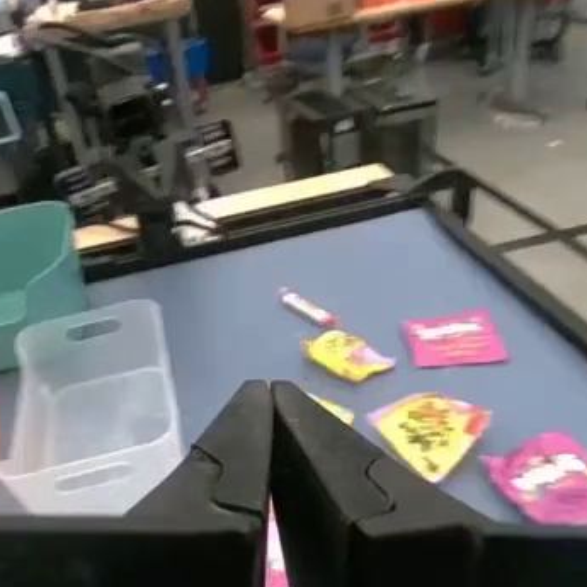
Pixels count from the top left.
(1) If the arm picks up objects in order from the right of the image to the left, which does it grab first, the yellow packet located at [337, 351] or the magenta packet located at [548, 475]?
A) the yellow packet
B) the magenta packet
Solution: B
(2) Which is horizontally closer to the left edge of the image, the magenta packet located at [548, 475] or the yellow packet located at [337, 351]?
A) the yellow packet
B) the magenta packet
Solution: A
